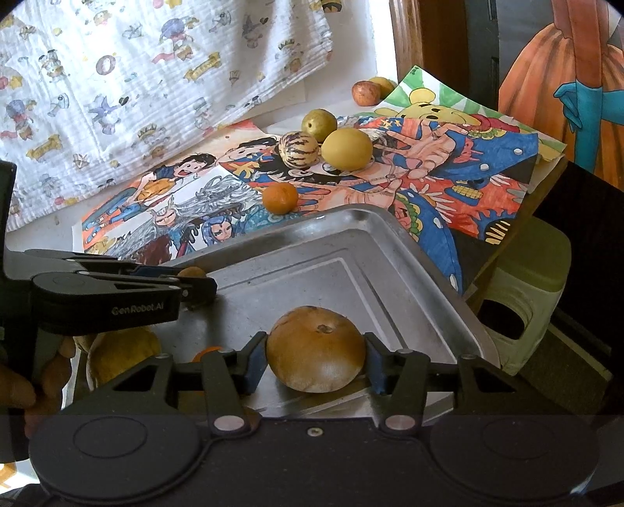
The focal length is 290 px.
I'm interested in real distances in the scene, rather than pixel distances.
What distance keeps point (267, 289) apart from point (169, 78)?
411 millimetres

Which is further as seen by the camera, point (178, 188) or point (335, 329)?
point (178, 188)

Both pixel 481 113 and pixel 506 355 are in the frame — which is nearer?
pixel 481 113

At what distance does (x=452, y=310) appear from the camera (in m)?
0.16

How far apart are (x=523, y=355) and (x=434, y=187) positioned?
651 mm

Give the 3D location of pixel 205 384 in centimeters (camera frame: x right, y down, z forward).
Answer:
(-3.0, 3.1, 7.2)

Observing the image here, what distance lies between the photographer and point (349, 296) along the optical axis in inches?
8.03

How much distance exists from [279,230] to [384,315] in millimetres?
119

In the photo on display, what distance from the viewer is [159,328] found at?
0.21 meters

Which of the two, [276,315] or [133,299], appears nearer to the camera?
[133,299]

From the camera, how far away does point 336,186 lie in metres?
0.33

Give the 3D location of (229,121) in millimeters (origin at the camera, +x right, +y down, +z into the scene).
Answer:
(-161, -276, 481)

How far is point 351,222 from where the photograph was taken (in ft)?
0.84

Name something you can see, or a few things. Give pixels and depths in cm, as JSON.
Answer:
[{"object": "green stool", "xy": [523, 296], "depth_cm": 53.9}, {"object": "yellow fruit", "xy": [123, 357], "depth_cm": 14.6}, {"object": "tray floor", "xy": [335, 281], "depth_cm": 21.7}, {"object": "larger tan fruit", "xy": [317, 351], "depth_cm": 11.8}]

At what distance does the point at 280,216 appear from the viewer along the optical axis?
0.30 metres

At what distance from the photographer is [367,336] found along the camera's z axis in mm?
126

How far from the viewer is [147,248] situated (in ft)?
0.93

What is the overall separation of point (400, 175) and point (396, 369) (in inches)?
10.97
